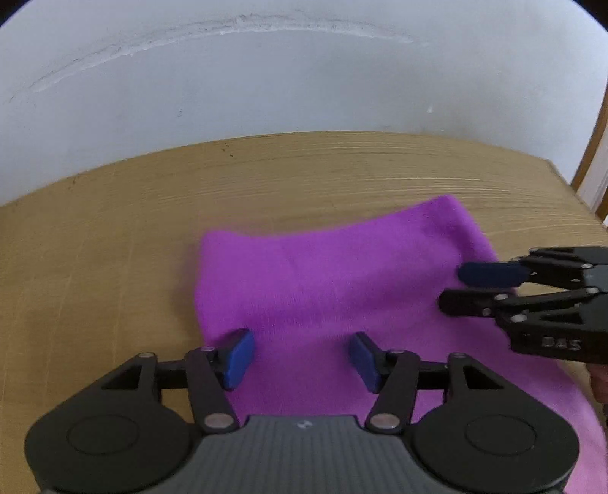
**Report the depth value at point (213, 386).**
Around 7.2 cm

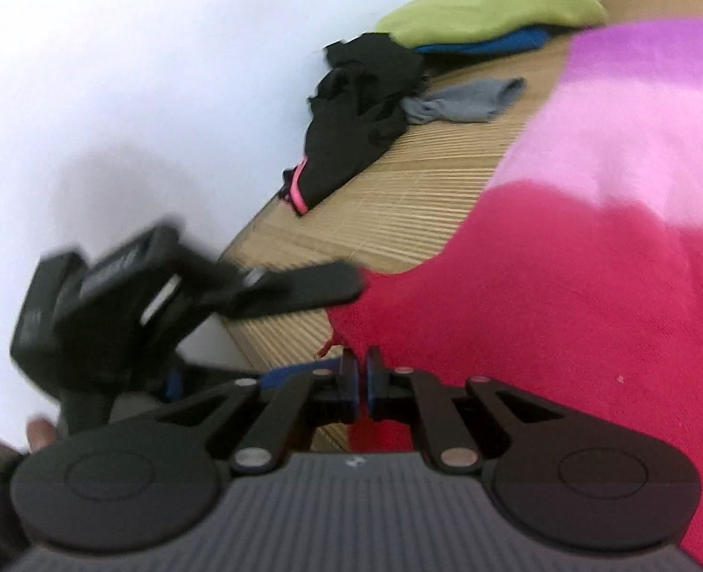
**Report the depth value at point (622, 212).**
Around 15.9 cm

